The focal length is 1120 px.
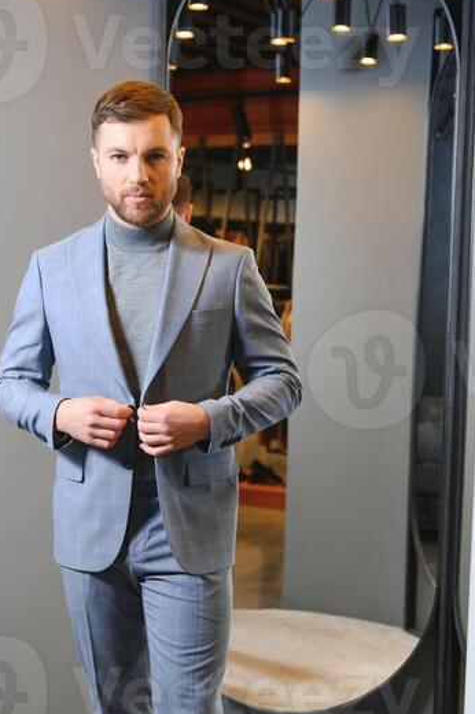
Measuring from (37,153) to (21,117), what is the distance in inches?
3.7

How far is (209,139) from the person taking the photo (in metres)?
2.91

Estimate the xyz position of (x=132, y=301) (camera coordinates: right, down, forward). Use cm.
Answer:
(-20, -10, 209)

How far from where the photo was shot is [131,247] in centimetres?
211

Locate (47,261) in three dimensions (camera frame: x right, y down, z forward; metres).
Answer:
(-0.37, -0.18, 2.16)

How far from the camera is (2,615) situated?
9.29 feet

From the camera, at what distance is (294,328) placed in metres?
2.98

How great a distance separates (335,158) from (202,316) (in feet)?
3.49

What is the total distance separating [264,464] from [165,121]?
1178 mm

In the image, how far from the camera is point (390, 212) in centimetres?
298

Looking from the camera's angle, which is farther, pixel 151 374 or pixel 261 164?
pixel 261 164

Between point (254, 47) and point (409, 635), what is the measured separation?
1619 mm

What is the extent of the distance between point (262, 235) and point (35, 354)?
93 centimetres

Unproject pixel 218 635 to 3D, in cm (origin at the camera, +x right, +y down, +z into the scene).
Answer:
(-3, 50, 200)

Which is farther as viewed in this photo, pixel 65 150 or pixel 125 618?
pixel 65 150

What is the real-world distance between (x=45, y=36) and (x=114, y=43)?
0.18 meters

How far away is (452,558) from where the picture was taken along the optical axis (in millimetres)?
2974

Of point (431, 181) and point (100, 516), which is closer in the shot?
point (100, 516)

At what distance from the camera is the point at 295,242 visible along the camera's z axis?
2935 millimetres

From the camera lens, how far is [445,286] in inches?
116

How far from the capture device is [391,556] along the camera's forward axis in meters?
3.02
